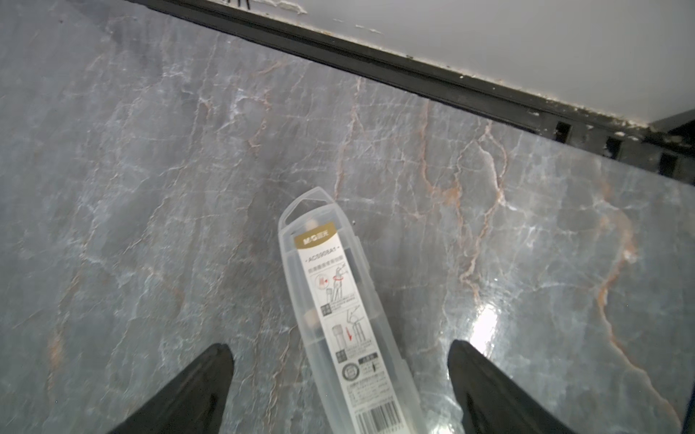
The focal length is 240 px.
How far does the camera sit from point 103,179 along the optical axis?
0.19 meters

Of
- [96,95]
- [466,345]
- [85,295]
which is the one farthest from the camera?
[96,95]

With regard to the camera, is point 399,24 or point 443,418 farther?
point 399,24

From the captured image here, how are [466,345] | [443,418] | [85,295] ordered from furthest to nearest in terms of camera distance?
1. [85,295]
2. [443,418]
3. [466,345]

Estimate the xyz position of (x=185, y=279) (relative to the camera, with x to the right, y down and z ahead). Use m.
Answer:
(-0.105, 0.041, 0.164)

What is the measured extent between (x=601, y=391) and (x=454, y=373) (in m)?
0.09

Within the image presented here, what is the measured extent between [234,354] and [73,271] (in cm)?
14.1

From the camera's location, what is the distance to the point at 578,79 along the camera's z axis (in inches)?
6.31

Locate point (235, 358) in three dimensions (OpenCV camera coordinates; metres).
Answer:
(-0.064, 0.082, 0.149)

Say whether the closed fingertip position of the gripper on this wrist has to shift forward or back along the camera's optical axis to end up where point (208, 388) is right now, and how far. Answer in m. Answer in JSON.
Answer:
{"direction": "back", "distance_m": 0.017}

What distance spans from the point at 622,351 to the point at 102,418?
11.86 inches

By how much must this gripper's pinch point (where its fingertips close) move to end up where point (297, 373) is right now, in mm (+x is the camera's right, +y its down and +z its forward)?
(-24, 36, 47)

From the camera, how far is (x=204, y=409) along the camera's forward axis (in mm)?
78

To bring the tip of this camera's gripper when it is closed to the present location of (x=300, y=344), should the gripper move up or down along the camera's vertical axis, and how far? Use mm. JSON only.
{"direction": "down", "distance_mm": 22}

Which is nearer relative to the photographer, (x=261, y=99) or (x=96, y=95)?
(x=261, y=99)

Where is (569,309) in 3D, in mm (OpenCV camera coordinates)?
(120, 46, 126)

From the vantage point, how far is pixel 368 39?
8.15 inches

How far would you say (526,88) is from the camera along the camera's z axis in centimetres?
17.4

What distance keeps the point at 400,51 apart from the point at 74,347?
1.026 ft

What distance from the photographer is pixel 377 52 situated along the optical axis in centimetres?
19.1

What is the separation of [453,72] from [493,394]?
7.04 inches

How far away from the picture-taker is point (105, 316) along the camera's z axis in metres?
0.17

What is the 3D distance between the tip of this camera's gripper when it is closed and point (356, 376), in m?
0.04

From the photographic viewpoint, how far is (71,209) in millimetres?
189

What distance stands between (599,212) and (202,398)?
20.1 centimetres

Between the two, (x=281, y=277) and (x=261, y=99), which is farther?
(x=261, y=99)

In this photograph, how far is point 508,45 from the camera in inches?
6.45
